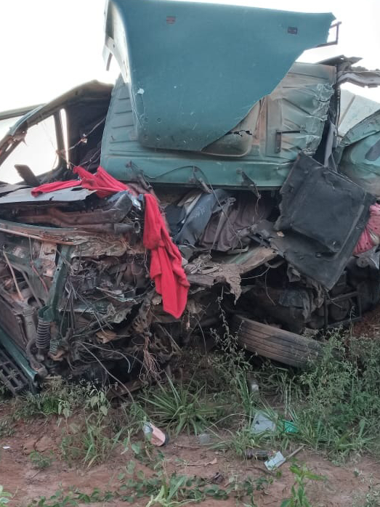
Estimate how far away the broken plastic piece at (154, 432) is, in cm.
388.3
